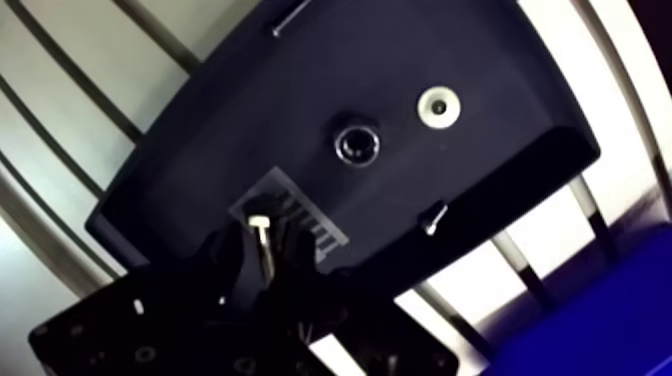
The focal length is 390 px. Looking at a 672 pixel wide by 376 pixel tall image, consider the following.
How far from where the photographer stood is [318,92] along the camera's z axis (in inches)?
5.99

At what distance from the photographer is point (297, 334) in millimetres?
99

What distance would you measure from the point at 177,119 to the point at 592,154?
17.6 cm

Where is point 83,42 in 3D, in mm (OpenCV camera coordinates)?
(-127, -79, 153)

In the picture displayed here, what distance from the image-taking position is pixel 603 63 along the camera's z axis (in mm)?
134

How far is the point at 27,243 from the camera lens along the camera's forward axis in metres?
0.205

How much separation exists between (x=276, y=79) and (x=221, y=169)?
0.163 feet

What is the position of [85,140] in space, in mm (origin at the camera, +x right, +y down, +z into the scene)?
(-136, -32, 179)

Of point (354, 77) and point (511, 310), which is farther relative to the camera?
point (511, 310)

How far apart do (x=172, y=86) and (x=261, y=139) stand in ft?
0.167

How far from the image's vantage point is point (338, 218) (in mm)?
178

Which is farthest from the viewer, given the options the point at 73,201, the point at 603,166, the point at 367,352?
the point at 73,201

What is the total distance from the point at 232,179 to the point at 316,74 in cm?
6.2

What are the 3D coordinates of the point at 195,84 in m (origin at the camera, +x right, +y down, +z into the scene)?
(-0.053, -0.044, 0.138)

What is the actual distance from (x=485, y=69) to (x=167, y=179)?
154 millimetres

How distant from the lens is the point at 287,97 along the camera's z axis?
0.154 meters

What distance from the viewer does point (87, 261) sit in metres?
0.222

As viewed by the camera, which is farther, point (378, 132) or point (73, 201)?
point (73, 201)

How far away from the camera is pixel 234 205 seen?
0.590ft

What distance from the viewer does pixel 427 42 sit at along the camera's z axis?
13.9 centimetres

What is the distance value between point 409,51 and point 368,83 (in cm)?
2.1

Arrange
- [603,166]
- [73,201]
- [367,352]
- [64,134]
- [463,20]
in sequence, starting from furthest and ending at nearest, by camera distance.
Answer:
[73,201]
[64,134]
[603,166]
[463,20]
[367,352]

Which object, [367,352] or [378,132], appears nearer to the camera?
[367,352]
